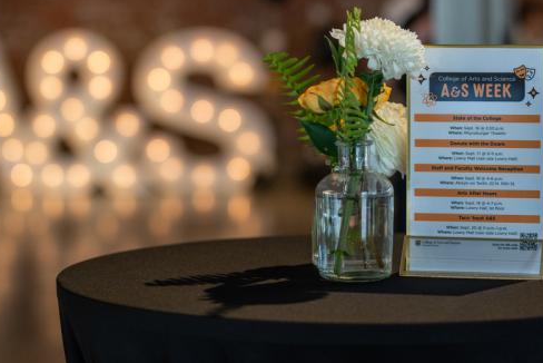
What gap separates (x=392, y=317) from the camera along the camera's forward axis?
169cm

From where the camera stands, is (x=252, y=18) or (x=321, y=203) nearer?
(x=321, y=203)

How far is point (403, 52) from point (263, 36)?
30.4 ft

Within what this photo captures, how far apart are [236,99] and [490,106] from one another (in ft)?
30.3

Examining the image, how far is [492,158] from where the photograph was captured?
6.58 feet

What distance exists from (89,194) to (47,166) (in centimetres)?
50

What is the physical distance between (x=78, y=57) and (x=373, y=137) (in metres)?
9.26

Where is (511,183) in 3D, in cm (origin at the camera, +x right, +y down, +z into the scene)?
(41, 0, 200)

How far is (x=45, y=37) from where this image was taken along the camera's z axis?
458 inches

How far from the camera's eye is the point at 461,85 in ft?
6.61

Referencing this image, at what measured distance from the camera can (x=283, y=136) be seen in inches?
441

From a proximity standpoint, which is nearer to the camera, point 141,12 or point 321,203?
point 321,203

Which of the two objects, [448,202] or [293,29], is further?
[293,29]

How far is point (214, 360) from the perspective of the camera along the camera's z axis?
5.61 feet

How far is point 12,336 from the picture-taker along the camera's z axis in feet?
16.3

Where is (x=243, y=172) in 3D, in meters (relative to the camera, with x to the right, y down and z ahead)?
(-0.25, -0.08, 10.42)

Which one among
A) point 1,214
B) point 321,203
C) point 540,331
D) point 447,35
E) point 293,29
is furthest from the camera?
point 293,29

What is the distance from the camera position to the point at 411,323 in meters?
1.64

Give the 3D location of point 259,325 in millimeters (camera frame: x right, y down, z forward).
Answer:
(-16, 202, 1663)

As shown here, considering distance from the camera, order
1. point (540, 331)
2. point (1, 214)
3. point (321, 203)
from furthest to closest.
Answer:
point (1, 214) → point (321, 203) → point (540, 331)

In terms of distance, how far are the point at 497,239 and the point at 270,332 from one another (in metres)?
0.55

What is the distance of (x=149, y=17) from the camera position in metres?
11.4

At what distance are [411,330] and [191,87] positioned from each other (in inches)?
381
